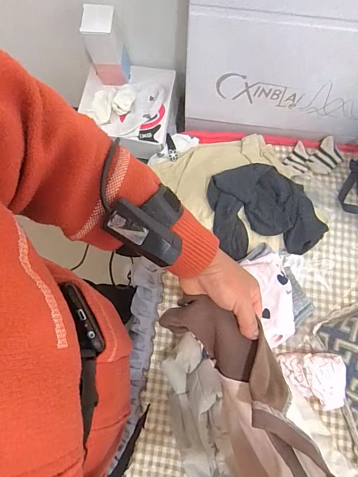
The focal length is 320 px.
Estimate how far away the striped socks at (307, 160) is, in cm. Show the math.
Edges: (282, 163), (341, 153)
True size ≈ 15.1 cm
Size in the image = sqrt((341 - 282)^2 + (163 - 153)^2) = 60 px
Depth = focal length * true size / size in the image = 320 * 15.1 / 60 = 80.5 cm
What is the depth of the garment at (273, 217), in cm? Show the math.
Edges: (212, 227), (328, 228)
True size ≈ 26.1 cm
Size in the image = sqrt((328 - 212)^2 + (228 - 227)^2) = 116 px
Depth = focal length * true size / size in the image = 320 * 26.1 / 116 = 72.0 cm
